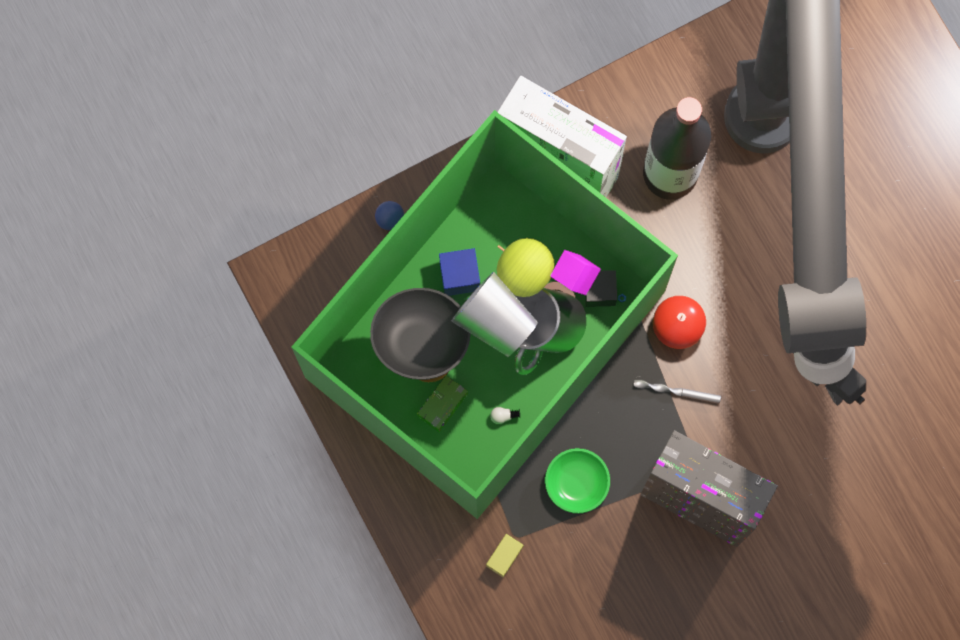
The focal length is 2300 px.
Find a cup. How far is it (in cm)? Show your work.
Position in the image: (496, 316)
Edge pixels: (471, 295), (523, 340)
Apparent size = √((523 - 471)² + (340 - 295)²) = 69 px
Actual size ≈ 8.8 cm
Depth = focal length · actual size / apparent size = 2300 · 8.8 / 69 = 293.3 cm
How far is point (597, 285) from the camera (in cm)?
306.8
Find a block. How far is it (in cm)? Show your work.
Position in the image: (575, 272)
Edge pixels: (558, 263), (592, 282)
Apparent size = √((592 - 558)² + (282 - 263)²) = 39 px
Actual size ≈ 5.0 cm
Depth = focal length · actual size / apparent size = 2300 · 5.0 / 39 = 294.9 cm
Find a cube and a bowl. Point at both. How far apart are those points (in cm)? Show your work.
Cube: at (459, 271), depth ≈ 306.4 cm
Bowl: at (577, 480), depth ≈ 305.4 cm
Offset across the image ≈ 31.9 cm
Depth offset = 306.4 - 305.4 = 1.0 cm
Distance = √(offset across the image² + depth offset²) = √(31.9² + 1.0²) = 31.9 cm
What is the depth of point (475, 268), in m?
3.065
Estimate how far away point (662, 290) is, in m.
3.055
